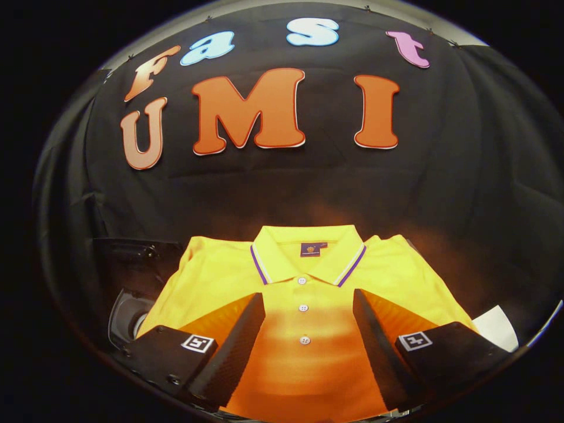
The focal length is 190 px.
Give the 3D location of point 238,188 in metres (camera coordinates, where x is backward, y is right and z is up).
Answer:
(-0.644, -0.152, 0.090)

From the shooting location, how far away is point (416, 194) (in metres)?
0.599

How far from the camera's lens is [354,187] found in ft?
2.026

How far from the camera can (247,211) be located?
0.681 metres

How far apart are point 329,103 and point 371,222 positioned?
522 millimetres

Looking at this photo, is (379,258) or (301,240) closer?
(379,258)

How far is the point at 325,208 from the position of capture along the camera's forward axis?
0.660 meters

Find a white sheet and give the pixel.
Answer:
[496,326]

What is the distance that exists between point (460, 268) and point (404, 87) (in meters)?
1.074

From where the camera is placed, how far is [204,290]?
198 mm

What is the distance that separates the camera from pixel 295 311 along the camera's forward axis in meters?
0.164

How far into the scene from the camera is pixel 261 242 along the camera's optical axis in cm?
27.3

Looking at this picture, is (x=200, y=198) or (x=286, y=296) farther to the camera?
(x=200, y=198)

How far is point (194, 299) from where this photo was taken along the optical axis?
0.598 feet

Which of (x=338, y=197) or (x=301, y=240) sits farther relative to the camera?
(x=338, y=197)

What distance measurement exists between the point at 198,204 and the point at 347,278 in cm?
63.3

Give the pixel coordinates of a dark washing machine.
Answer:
(131, 281)

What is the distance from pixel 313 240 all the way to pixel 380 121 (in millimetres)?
531

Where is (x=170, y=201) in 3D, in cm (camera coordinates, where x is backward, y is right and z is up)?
(-67.8, -46.2, 5.0)

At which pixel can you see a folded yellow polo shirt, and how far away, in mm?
(305, 288), 192 mm
